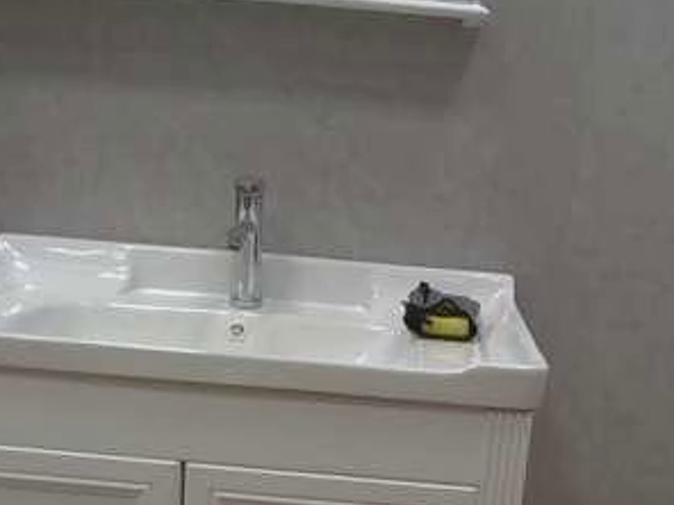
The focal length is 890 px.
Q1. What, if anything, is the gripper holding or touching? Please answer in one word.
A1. Nothing

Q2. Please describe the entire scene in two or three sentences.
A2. A glossy white washbasin with a chrome faucet sits on top of a white cabinet against a plain grey wall. A small dark bundle with a yellow patch rests on the right side of the basin. The lower edge of a white fixture is visible at the top of the view.

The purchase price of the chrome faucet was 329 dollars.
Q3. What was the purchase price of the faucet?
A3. 329 dollars

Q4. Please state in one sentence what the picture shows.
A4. The picture shows a white bathroom vanity with a chrome faucet and a small black, grey and yellow item lying on the basin.

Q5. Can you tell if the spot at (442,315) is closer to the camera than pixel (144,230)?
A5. yes

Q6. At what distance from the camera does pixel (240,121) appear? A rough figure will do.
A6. approx. 1.3 m

